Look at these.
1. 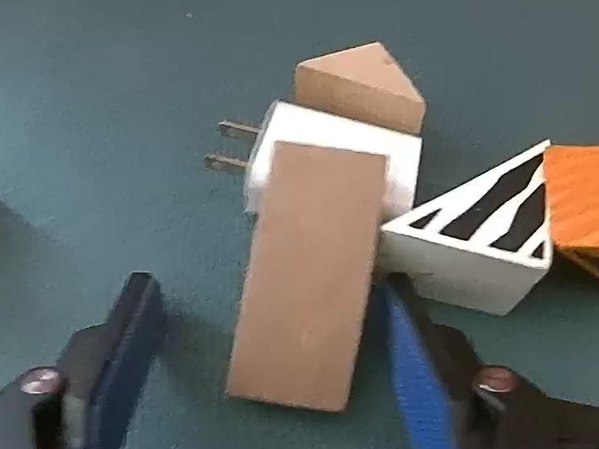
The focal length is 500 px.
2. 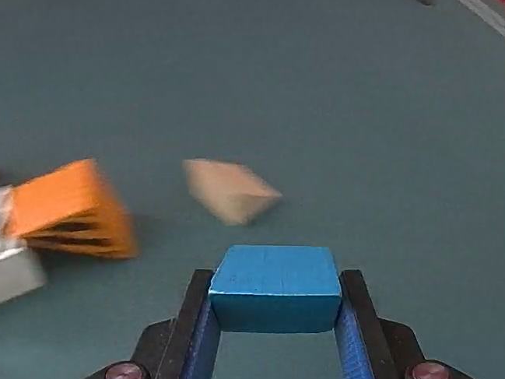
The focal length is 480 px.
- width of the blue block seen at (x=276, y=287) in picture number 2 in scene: 3 centimetres
